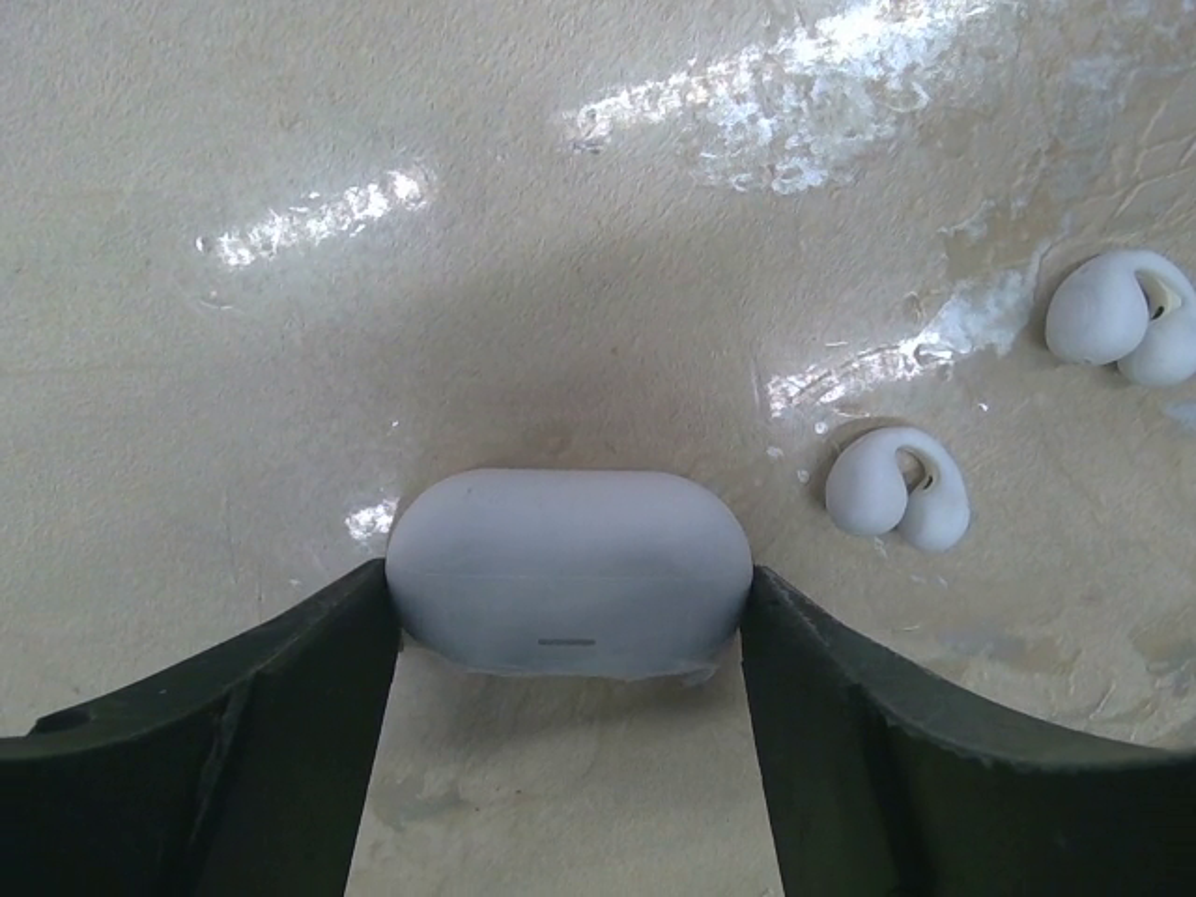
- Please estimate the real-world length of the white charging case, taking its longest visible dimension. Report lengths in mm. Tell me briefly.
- The span of the white charging case along its longest direction is 64 millimeters.
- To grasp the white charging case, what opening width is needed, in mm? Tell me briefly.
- From the image, the width of the white charging case is estimated at 37 millimeters.
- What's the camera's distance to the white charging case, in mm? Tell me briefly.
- Measured from the camera, the white charging case is 124 millimeters away.
